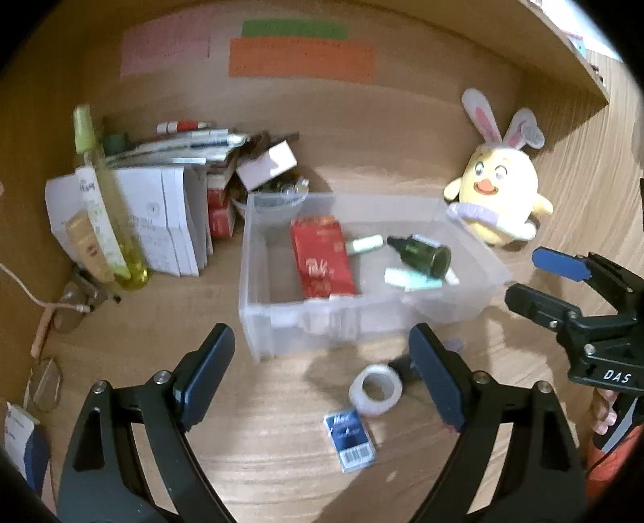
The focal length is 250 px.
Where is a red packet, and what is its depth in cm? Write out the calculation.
Pixel: (322, 257)
Edges: (296, 263), (347, 251)
Size in pixels = √((347 − 296)² + (263 − 251)²) = 52 px
Physical size ≈ 5.7 cm
Distance from the camera = focal length × physical size / size in pixels = 250 × 5.7 / 52 = 27.4 cm
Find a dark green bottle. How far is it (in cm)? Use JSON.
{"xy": [422, 255], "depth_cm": 27.0}
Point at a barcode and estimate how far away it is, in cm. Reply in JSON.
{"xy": [357, 456], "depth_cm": 13.7}
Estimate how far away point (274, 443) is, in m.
0.147
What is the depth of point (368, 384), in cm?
19.3
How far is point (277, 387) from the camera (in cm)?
18.5
